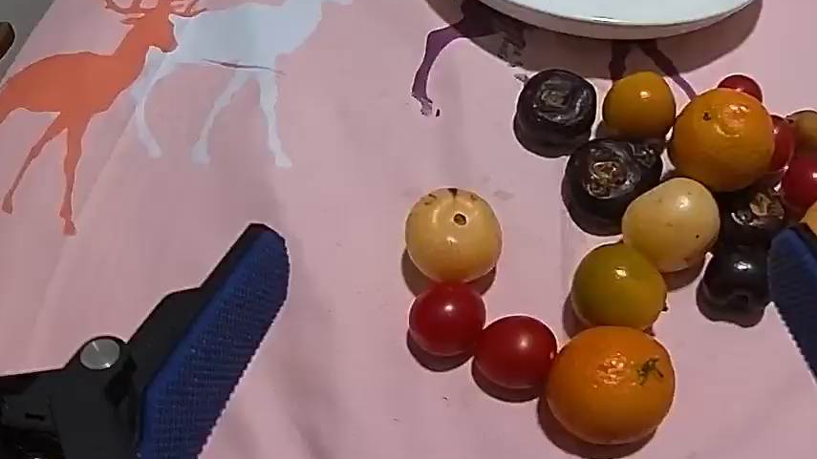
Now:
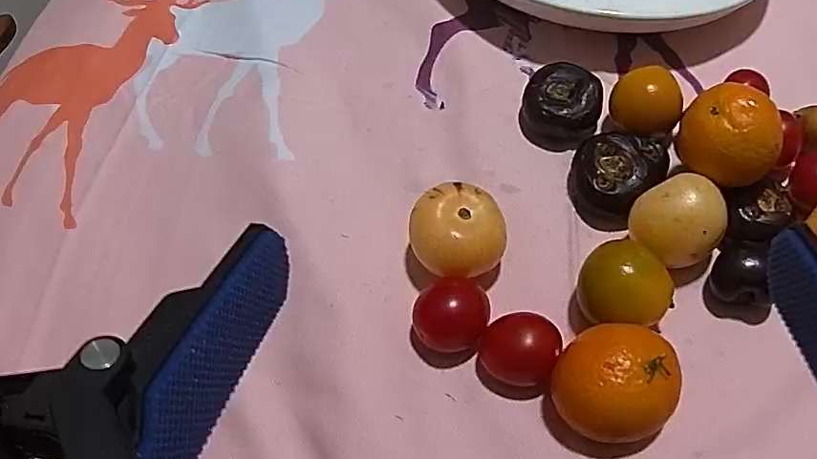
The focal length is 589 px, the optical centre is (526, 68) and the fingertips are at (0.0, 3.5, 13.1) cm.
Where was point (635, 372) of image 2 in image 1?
[628, 375]
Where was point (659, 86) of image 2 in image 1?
[652, 92]
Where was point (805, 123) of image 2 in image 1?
[797, 128]
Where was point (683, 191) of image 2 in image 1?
[676, 196]
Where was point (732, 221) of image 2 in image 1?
[724, 225]
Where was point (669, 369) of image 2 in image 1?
[662, 371]
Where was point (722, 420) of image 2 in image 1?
[716, 422]
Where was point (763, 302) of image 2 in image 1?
[756, 305]
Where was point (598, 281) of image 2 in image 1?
[592, 285]
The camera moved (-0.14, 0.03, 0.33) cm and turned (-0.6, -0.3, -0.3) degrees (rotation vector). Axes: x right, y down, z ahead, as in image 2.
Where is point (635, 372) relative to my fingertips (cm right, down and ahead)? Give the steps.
In image 1: (628, 375)
Lens distortion: too large to triangulate
Depth by eye ≈ 17.3 cm
Right of the camera ≈ 3.6 cm
Down from the camera ≈ 10.1 cm
From the fingertips = (right, down, depth) - fingertips = (3.6, 10.1, 17.3) - (0.0, 3.5, 13.1) = (3.6, 6.6, 4.2) cm
Is that point where the fingertips would close? no
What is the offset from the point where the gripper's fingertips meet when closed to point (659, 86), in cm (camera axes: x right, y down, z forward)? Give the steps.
In image 1: (652, 92)
Lens distortion: small
Corrected for the turn = (652, 92) rotated by (0.6, 0.3, 0.3) degrees = (655, 87)
Disparity in x = 655 - 659 = -4 px, too small to triangulate
Depth by eye ≈ 28.4 cm
Right of the camera = (x - centre x) · depth / focal length = (659 - 526) · 28.4 / 589 = 6.4 cm
Down from the camera = (y - centre y) · depth / focal length = (86 - 68) · 28.4 / 589 = 0.9 cm
From the fingertips = (right, down, depth) - fingertips = (6.4, 0.9, 28.4) - (0.0, 3.5, 13.1) = (6.4, -2.6, 15.3) cm
Is that point where the fingertips would close? no
